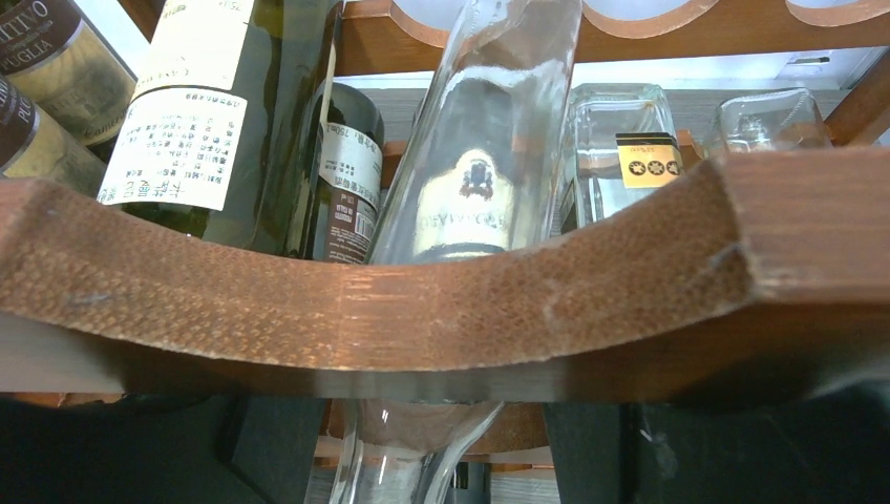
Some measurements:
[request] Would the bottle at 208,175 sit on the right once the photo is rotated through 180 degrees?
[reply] yes
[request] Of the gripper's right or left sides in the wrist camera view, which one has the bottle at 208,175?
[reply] left
